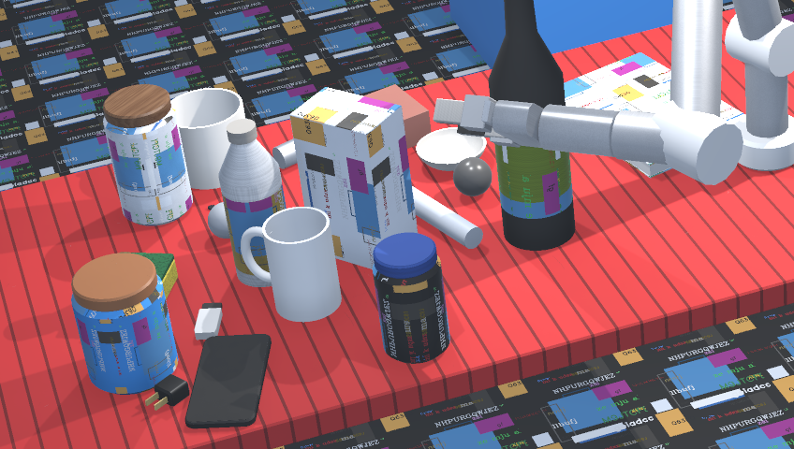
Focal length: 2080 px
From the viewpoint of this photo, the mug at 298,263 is 207 cm away.
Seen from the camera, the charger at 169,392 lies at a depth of 201 cm.
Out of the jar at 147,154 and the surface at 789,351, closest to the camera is the jar at 147,154.
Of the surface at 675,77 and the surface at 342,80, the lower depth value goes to the surface at 675,77.
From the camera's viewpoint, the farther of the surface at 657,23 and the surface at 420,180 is the surface at 657,23.
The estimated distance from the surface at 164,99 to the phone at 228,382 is 37 cm.
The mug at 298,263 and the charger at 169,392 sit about 18 cm from each other.
